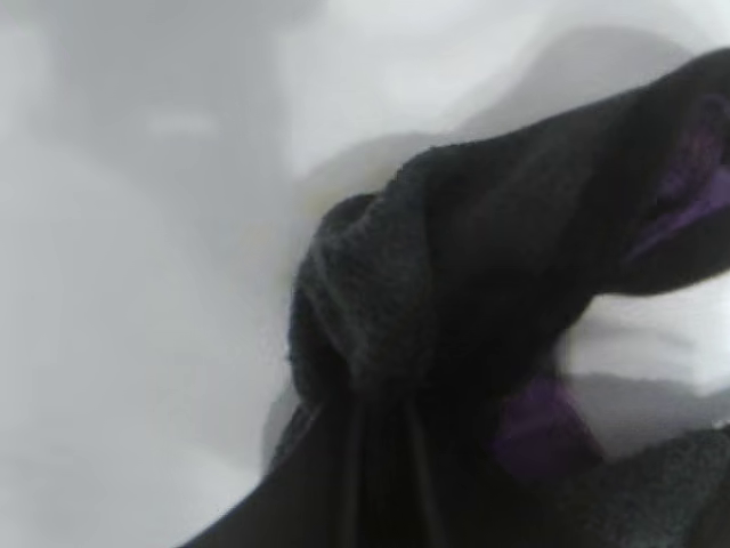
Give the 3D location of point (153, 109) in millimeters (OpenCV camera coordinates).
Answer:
(-45, -32, 124)

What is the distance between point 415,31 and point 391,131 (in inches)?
0.80

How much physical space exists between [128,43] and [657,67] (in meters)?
0.105

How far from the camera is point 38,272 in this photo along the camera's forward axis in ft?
0.435

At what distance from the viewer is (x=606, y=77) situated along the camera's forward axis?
0.365ft

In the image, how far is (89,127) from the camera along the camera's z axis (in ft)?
0.416

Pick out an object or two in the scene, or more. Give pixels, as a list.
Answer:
- rag (456, 287)

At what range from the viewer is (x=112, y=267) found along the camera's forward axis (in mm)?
130

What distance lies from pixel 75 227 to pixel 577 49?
0.111 metres

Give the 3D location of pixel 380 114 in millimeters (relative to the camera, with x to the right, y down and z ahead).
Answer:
(2, -30, 119)

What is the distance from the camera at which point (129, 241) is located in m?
0.128

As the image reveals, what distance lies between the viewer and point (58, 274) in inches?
5.19

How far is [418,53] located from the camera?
11.7cm

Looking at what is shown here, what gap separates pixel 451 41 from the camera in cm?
11.6

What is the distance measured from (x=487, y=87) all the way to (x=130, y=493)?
120 millimetres
